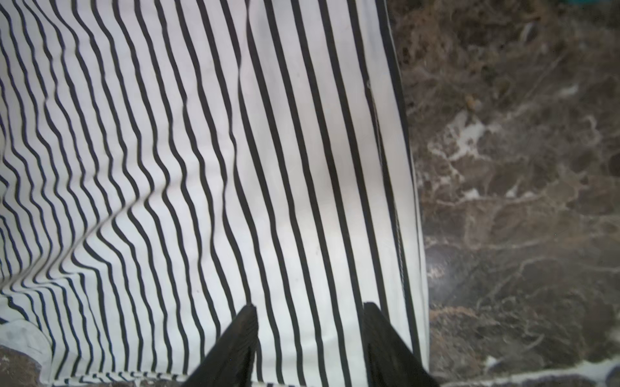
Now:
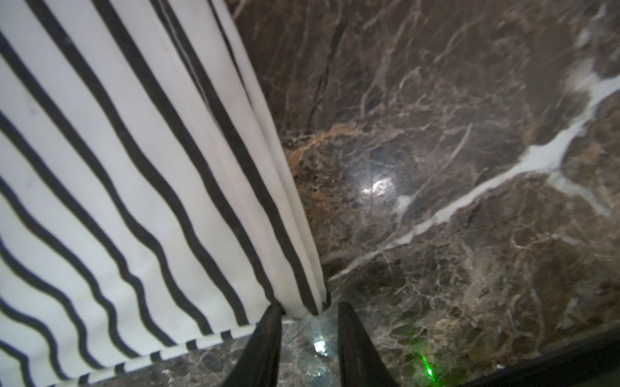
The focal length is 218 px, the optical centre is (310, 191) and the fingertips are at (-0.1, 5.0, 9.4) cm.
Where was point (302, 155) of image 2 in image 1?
[437, 314]
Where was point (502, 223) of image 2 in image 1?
out of view
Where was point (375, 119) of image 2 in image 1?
[484, 312]
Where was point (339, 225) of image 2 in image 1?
[447, 358]
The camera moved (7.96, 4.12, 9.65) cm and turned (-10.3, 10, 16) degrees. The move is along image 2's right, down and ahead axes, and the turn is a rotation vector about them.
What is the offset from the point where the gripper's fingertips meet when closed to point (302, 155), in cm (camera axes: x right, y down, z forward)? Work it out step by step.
In image 1: (437, 314)
Lens distortion: small
Without the rotation = (437, 314) rotated by (10.3, -10, -16) degrees = (404, 231)
Parallax in x = 404 - 302 = 102 px
Pixels from centre = 404 - 310 = 94 px
Depth = (focal length × move right - pixels from centre × move ahead) / parallax = (218 × 7.96 - 94 × 9.65) / 102 = (1735.28 - 907.1) / 102 = 828.18 / 102 = 8.1 cm
Right of the camera = (x - centre x) × depth / focal length = (302 - 310) × 8.1 / 218 = -0.3 cm
Down from the camera = (y - centre y) × depth / focal length = (155 - 191) × 8.1 / 218 = -1.3 cm
From the fingertips = (right, down, depth) - fingertips = (-0.3, -1.3, 8.1) - (-0.1, 5.0, 9.4) = (-0.2, -6.3, -1.3) cm
Is that point where the fingertips would close? no
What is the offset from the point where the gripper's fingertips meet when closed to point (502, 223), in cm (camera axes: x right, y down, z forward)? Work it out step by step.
In image 1: out of view, so can't triangulate
Estimated depth ≈ 9.5 cm
Right of the camera = (x - centre x) × depth / focal length = (502 - 310) × 9.5 / 218 = 8.4 cm
Down from the camera = (y - centre y) × depth / focal length = (223 - 191) × 9.5 / 218 = 1.4 cm
From the fingertips = (right, down, depth) - fingertips = (8.4, 1.4, 9.5) - (-0.1, 5.0, 9.4) = (8.5, -3.6, 0.1) cm
Is that point where the fingertips would close? no
